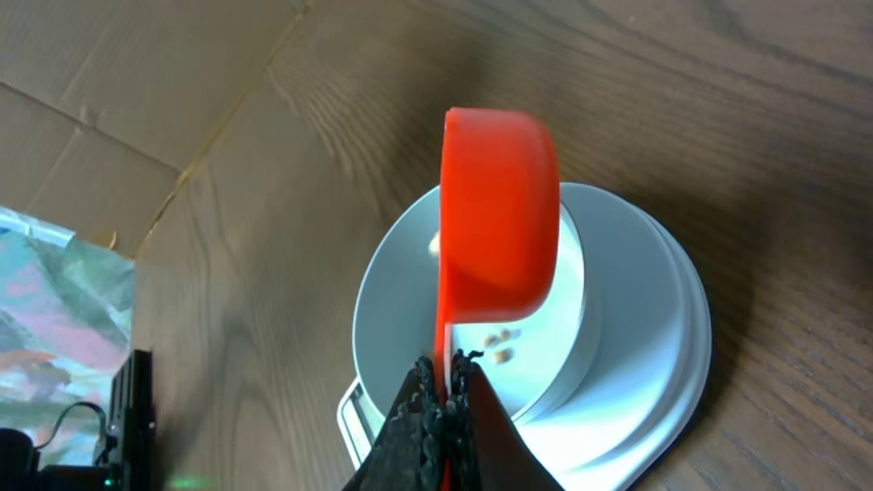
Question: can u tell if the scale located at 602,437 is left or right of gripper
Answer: right

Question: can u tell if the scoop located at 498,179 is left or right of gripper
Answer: right

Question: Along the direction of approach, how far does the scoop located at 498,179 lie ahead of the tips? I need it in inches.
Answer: Approximately 1.2 inches.

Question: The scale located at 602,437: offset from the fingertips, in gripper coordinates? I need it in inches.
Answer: Right: 2.6 inches; down: 2.7 inches; forward: 2.1 inches.

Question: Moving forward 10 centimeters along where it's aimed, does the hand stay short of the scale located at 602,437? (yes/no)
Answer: no

